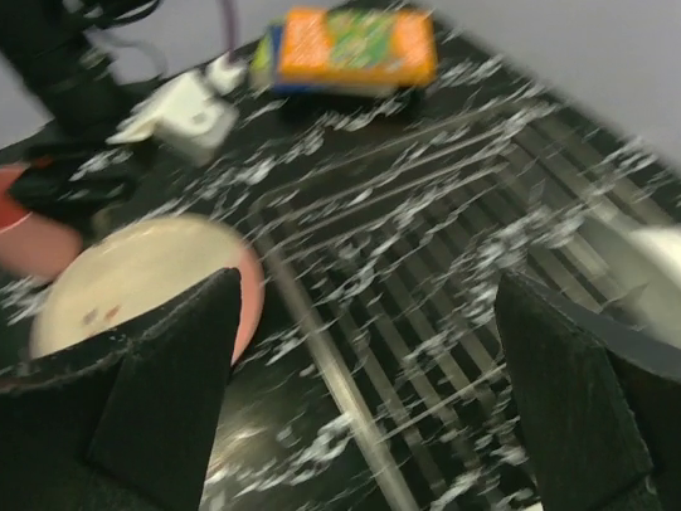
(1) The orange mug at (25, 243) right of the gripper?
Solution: nope
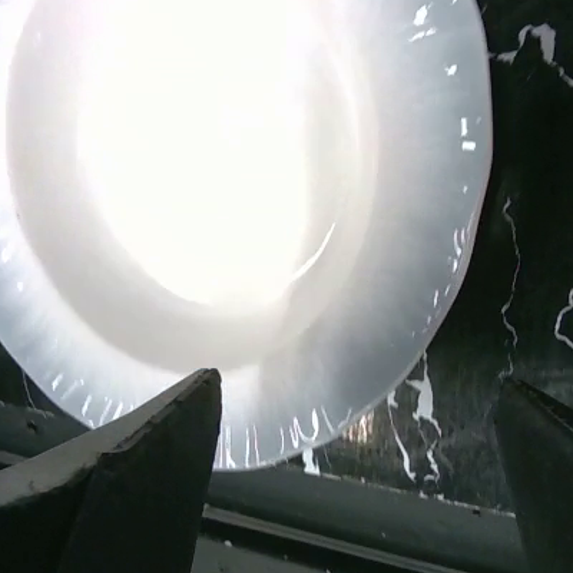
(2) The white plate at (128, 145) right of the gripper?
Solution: nope
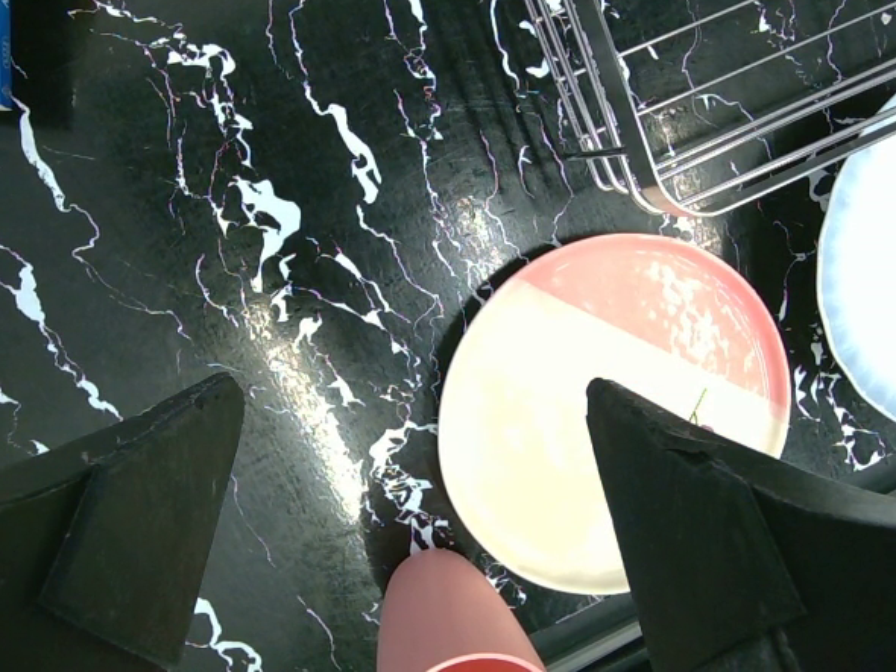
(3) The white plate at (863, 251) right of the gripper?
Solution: yep
